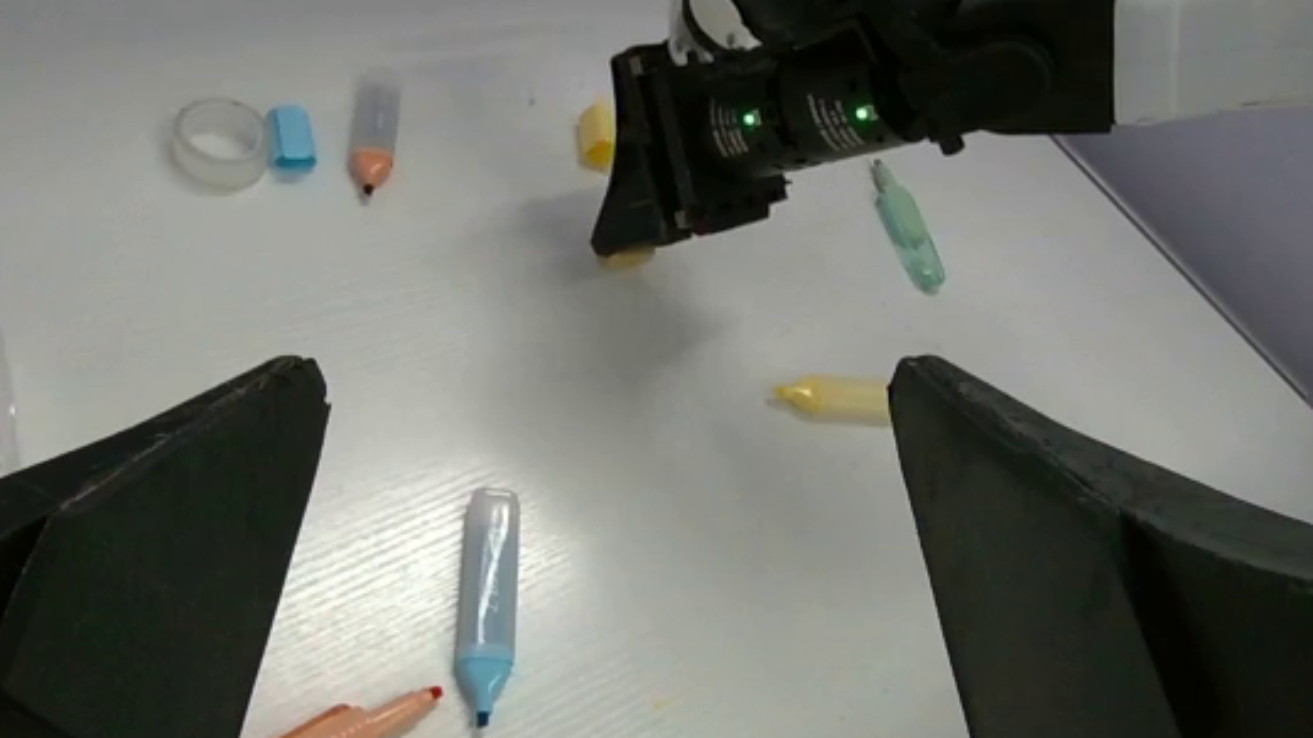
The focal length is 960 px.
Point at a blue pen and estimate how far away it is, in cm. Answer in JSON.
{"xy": [492, 547], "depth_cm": 42.9}
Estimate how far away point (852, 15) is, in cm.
38.2
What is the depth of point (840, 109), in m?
0.406
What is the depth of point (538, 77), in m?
0.653
